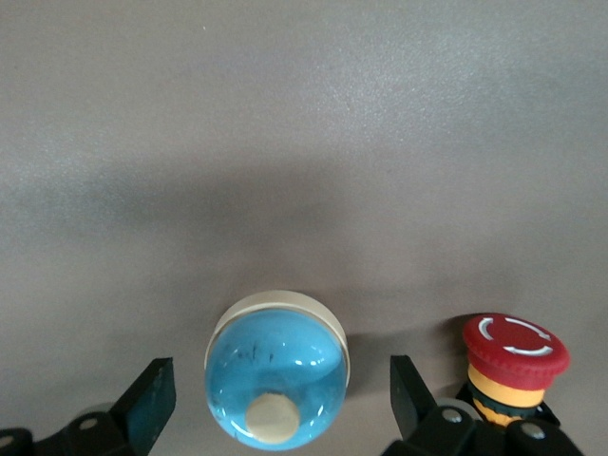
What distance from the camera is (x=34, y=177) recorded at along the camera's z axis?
155 millimetres

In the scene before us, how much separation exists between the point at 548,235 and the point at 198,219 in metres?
0.154

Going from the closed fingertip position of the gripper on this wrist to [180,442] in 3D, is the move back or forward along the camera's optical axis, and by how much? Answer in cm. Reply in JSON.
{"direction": "forward", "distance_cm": 2.0}

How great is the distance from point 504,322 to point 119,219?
175 mm

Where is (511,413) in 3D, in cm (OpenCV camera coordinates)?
(8.3, 7.5, 14.7)

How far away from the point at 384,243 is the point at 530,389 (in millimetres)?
79

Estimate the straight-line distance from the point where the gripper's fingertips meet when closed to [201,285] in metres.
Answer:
0.050

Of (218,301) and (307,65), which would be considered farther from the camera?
(218,301)

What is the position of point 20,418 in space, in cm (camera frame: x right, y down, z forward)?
(-14.1, 9.3, 18.0)

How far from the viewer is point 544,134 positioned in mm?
151

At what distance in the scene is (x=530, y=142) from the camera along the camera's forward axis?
5.98 inches

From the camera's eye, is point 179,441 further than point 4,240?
Yes

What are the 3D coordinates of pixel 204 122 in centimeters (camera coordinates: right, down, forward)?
(-4.1, -4.4, 15.0)

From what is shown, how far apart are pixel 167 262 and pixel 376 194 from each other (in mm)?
96

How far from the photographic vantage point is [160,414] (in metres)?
0.135

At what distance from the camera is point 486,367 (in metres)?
0.145

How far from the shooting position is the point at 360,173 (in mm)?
155

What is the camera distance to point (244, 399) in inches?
5.32

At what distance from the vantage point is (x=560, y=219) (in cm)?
15.9

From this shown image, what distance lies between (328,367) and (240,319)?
0.040 meters

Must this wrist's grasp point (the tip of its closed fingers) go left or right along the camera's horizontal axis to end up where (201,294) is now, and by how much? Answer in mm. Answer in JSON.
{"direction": "left", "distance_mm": 36}

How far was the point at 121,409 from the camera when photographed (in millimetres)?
113

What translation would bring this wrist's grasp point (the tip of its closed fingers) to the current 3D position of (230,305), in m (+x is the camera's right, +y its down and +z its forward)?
(-0.024, -0.025, 0.004)

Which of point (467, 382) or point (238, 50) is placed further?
point (467, 382)

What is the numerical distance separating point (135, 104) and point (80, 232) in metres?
0.061
